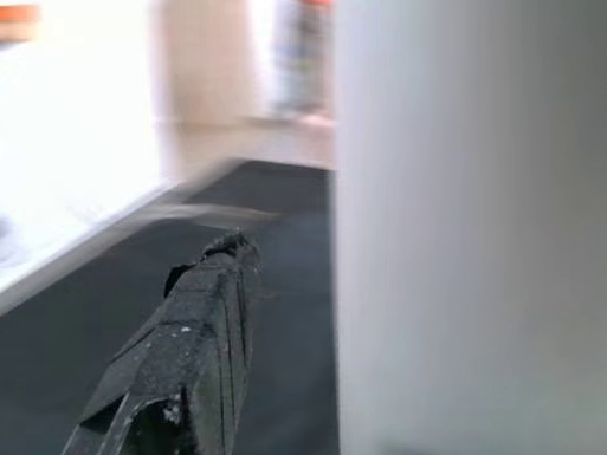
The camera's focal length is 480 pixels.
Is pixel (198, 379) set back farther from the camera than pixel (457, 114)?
Yes

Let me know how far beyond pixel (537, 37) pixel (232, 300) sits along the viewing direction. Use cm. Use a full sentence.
Along the optical axis, pixel (232, 300) lies beyond pixel (537, 37) by 4.6cm.

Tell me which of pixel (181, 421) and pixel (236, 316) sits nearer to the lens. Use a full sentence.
Measured from the camera, the closer of pixel (181, 421) and pixel (236, 316) is pixel (181, 421).

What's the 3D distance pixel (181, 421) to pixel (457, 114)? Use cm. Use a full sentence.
As the crow flies, pixel (181, 421) to pixel (457, 114) is 5.1cm.

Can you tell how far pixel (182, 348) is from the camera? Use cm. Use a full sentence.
Pixel (182, 348) sits 6.9cm from the camera.

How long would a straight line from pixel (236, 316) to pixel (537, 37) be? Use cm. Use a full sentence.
As the crow flies, pixel (236, 316) to pixel (537, 37) is 6.5cm.

